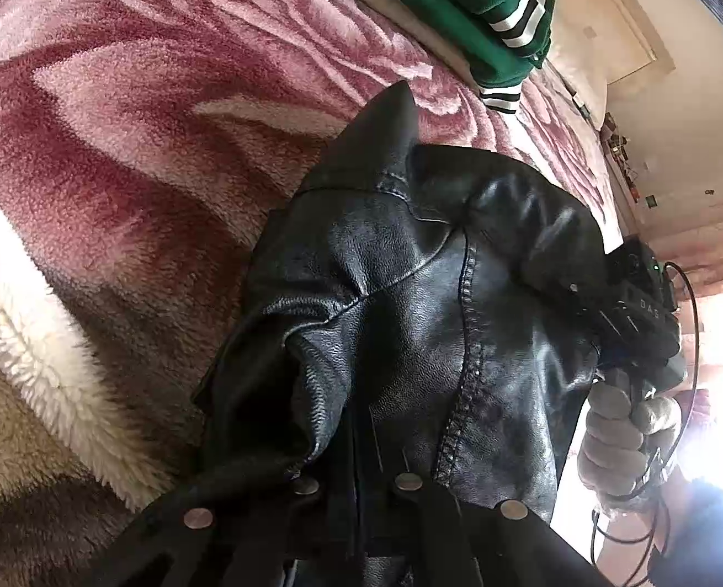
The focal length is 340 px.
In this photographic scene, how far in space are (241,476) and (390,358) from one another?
63 millimetres

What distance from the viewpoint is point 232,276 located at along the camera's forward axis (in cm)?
13.2

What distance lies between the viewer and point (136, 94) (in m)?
0.12

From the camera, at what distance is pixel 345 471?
0.08 meters

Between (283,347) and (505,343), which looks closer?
(283,347)

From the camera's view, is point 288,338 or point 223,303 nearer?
point 288,338

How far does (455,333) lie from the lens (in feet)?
0.41

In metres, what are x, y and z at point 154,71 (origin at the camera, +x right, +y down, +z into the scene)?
(-0.103, -0.120, 0.122)

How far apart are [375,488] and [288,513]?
22mm

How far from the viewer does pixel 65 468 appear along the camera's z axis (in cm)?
7.1

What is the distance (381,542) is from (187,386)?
92 mm

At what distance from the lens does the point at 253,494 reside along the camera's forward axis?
0.07 m

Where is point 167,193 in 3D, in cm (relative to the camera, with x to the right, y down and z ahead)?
(-8.1, -4.4, 12.1)

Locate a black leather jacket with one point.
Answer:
(409, 305)

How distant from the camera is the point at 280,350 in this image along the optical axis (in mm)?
83

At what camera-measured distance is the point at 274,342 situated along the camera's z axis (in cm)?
8.4

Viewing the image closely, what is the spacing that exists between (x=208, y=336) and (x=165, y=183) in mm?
69

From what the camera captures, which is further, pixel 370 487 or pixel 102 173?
pixel 102 173
